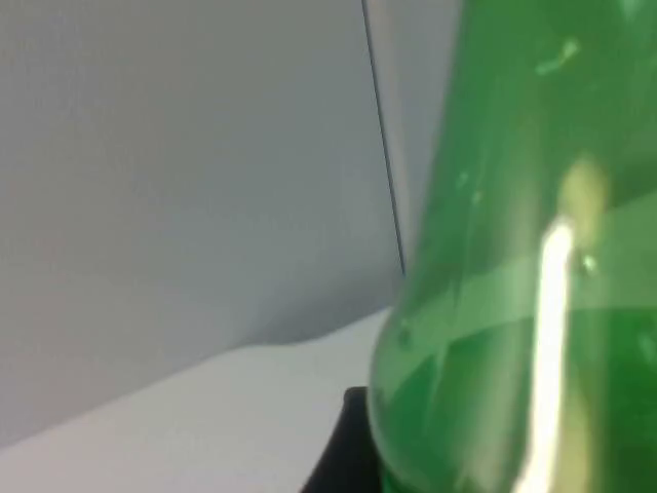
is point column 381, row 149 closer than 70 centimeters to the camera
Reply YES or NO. YES
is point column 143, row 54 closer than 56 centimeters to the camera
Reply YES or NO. YES
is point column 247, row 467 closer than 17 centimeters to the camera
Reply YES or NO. NO
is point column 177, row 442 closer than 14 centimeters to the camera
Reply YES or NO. NO
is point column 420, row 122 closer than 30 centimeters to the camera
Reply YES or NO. NO
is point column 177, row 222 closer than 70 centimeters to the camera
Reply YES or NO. YES
